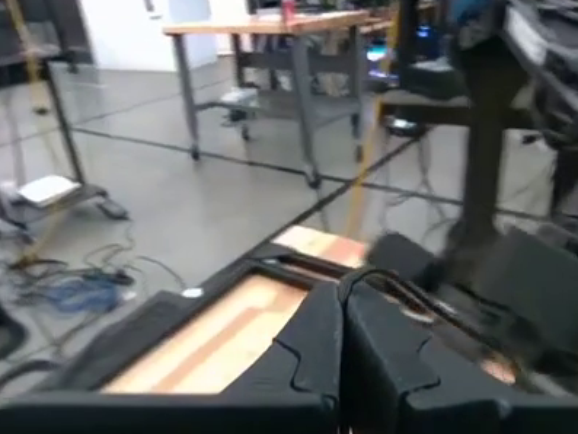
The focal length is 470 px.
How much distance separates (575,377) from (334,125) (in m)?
3.88

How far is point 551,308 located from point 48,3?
282.0cm

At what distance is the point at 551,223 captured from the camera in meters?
0.23

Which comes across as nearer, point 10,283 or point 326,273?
point 326,273

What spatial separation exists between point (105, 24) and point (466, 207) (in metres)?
6.34

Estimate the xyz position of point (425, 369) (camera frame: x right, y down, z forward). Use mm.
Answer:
(19, 21, 64)

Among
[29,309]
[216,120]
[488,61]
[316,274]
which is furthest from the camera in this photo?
[216,120]

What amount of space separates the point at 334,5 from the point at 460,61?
3441 millimetres

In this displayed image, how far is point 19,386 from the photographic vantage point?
5.612 feet

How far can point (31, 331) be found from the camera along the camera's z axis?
198.9 cm

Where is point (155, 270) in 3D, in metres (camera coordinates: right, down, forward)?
(-0.658, 0.262, 2.329)

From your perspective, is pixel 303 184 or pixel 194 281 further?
pixel 303 184

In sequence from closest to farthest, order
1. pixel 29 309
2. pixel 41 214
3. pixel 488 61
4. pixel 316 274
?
pixel 488 61 < pixel 316 274 < pixel 29 309 < pixel 41 214

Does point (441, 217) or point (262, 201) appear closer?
point (441, 217)

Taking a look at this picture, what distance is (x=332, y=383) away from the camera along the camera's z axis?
0.200 feet

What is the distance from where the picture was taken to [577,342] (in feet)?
0.56

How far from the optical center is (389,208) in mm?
2728

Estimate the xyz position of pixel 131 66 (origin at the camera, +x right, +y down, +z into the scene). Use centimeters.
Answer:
(-199.1, -190.8, 601.3)

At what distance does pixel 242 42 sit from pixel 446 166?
6.191ft

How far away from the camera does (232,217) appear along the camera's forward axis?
9.067 feet

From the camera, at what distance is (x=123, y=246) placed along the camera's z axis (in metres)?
2.55

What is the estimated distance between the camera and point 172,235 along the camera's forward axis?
2.62 m

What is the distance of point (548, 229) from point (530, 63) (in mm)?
123
